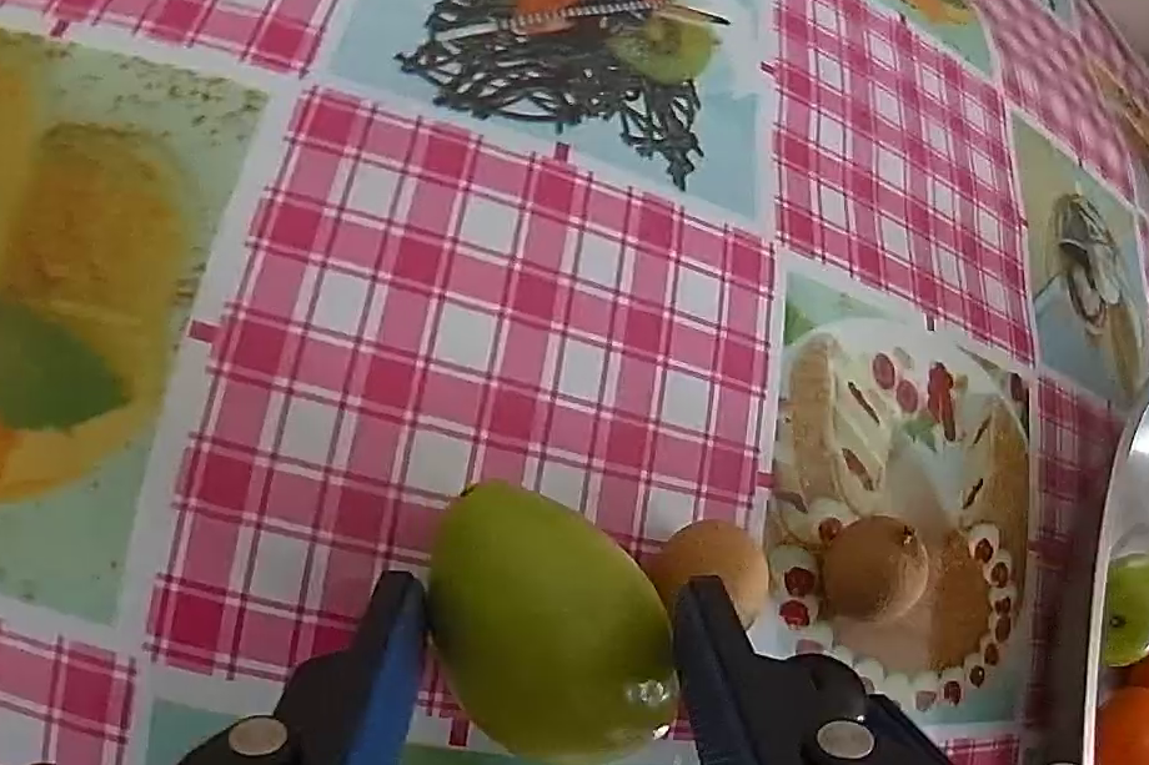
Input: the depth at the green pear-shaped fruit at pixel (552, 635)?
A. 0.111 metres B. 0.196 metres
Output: A. 0.111 metres
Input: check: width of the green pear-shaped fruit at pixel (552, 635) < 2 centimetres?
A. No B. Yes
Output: A. No
